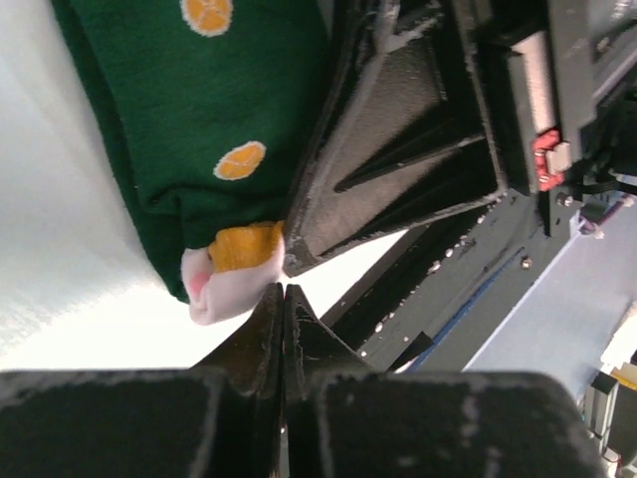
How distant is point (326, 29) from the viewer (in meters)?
0.14

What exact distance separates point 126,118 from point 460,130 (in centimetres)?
10.1

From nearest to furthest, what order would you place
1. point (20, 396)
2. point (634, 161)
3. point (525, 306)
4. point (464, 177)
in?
point (20, 396) < point (464, 177) < point (634, 161) < point (525, 306)

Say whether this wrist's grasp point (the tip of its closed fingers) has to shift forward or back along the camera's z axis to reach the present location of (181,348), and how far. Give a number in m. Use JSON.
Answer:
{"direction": "forward", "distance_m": 0.023}

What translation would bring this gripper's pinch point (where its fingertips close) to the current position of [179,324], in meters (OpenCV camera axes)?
(-0.043, 0.016, 0.018)

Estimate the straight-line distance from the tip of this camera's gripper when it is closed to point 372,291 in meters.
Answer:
0.12

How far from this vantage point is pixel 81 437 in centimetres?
2.9

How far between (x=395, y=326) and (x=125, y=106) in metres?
0.20

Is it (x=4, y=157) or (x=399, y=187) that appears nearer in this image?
(x=4, y=157)

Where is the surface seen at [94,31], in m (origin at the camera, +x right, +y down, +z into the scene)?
(-0.059, -0.055, 0.109)

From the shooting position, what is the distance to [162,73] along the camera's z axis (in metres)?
0.12

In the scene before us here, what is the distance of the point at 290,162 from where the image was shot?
15.2 centimetres

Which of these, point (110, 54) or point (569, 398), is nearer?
point (569, 398)

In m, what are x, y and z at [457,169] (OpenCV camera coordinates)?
(0.047, -0.024, 0.149)

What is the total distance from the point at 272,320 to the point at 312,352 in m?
0.02

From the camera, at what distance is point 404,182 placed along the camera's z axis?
15.0 centimetres

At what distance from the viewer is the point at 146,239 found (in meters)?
0.14

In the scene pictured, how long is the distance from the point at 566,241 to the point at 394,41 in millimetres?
336

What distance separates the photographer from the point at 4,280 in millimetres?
121

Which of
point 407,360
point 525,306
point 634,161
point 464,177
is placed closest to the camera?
point 464,177

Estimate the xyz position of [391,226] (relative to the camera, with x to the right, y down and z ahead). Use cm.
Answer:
(2.6, -0.4, 15.4)

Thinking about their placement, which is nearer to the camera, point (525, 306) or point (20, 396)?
point (20, 396)

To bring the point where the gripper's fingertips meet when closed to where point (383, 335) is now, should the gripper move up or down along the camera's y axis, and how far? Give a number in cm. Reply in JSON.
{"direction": "down", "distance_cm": 3.9}

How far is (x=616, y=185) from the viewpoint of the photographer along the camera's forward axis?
0.34 m

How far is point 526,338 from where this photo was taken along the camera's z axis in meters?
0.42

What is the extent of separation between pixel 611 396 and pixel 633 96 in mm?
527
